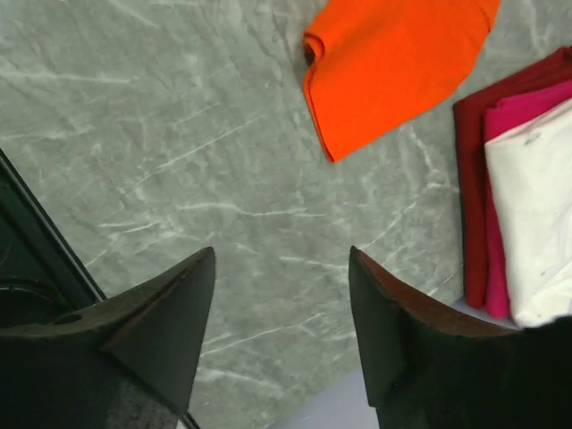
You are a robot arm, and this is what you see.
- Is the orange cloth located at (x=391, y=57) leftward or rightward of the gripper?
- right
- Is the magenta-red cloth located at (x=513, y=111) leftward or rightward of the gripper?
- right
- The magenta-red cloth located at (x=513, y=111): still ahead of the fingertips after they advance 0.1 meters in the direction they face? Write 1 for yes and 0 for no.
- 1
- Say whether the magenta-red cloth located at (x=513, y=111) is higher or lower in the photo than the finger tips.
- higher
